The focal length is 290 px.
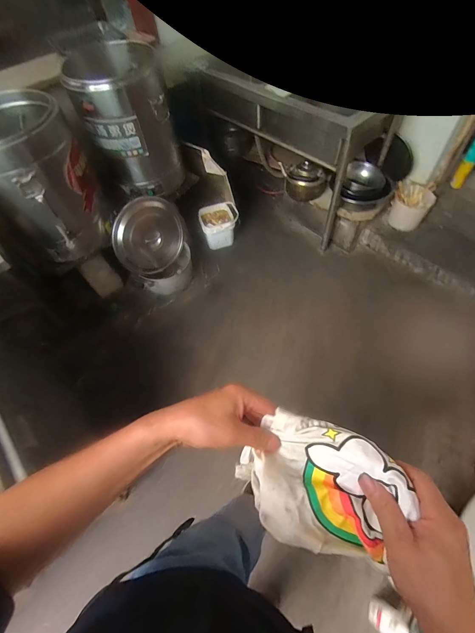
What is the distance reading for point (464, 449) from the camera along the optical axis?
1.275m

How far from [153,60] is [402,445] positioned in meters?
2.023

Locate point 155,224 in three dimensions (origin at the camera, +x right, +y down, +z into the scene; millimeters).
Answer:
(-443, -500, 1590)

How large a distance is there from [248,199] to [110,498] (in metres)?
2.121

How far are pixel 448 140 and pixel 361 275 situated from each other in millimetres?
795

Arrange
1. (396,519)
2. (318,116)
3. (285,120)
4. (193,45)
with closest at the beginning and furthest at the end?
(396,519) → (318,116) → (285,120) → (193,45)

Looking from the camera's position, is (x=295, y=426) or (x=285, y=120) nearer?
(x=295, y=426)

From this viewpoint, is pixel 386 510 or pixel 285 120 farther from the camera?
pixel 285 120

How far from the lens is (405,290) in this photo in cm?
164.6

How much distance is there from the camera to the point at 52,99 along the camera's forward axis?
115.9 centimetres

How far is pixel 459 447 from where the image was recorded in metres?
1.271

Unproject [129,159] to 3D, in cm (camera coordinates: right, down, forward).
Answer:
(-52.0, -75.9, 141.9)

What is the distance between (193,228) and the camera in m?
1.911

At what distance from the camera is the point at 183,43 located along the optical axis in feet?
5.537

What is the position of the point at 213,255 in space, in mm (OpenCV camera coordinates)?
(-160, -404, 1960)

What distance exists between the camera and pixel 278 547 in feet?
3.688

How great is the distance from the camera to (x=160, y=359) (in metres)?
1.644

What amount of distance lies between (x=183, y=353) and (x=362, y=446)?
1.417m

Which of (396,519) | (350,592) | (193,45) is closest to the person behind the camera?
(396,519)

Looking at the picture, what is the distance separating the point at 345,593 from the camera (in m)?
1.040

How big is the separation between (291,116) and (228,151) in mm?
754

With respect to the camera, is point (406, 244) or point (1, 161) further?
point (406, 244)

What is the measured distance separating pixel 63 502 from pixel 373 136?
78.18 inches
